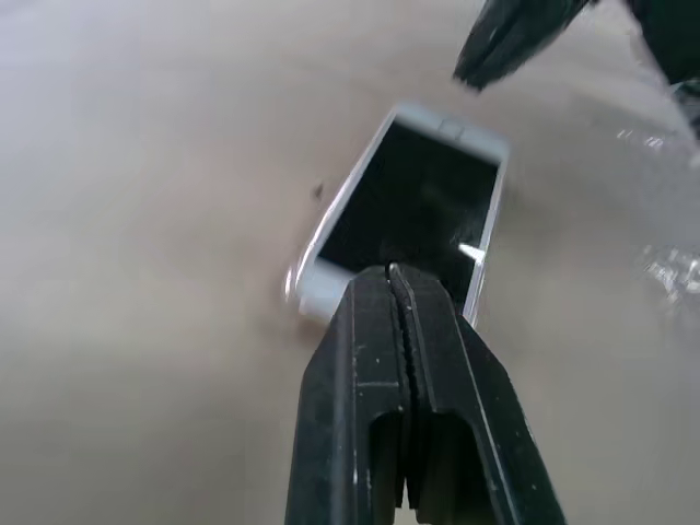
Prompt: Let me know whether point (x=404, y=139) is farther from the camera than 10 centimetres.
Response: Yes

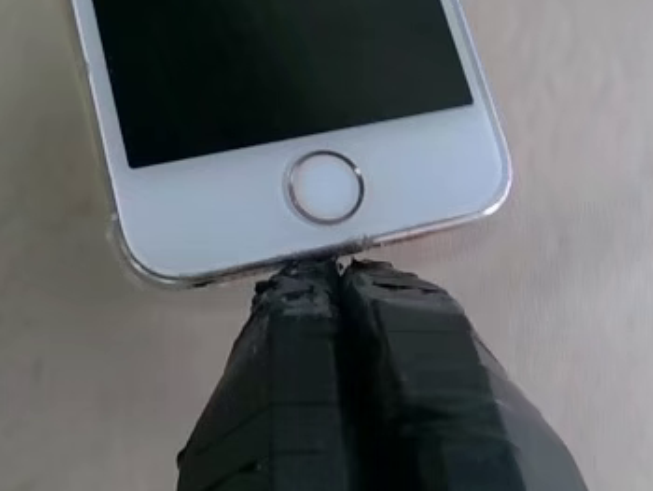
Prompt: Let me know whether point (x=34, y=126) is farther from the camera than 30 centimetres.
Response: No

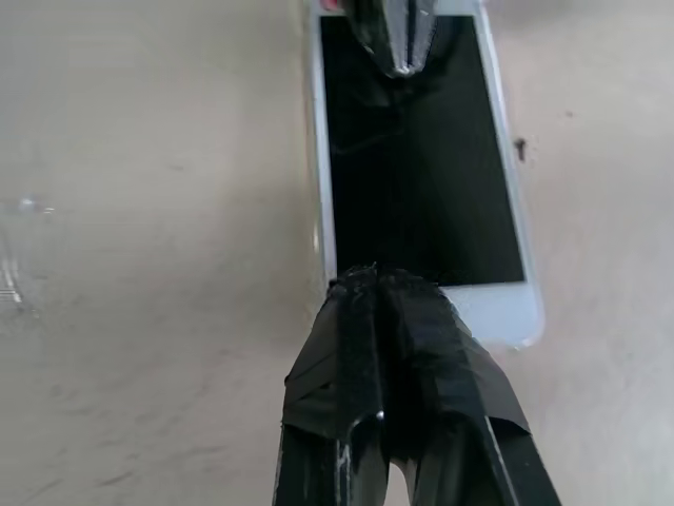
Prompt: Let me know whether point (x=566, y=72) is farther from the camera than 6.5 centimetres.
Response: Yes

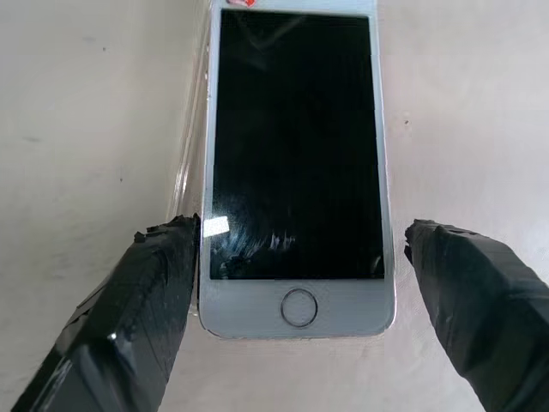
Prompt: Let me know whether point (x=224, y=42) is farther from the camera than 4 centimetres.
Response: Yes

